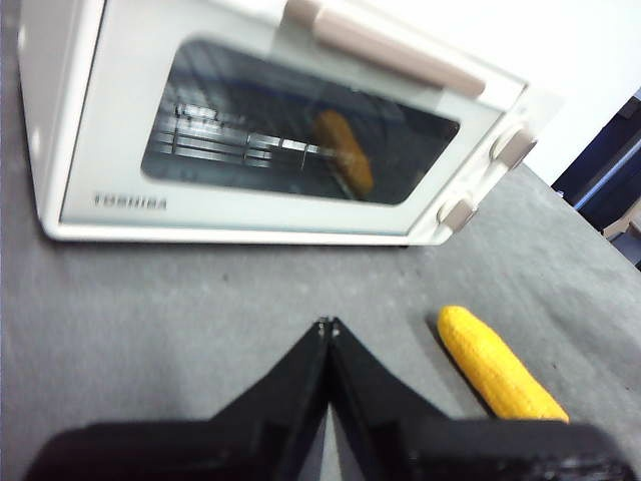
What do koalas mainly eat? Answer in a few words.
Eucalyptus leaves
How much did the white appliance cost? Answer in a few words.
Can't tell from the photo
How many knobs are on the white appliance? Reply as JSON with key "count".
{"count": 2}
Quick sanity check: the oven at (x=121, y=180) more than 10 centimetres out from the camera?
Yes.
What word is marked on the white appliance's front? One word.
Toshiba
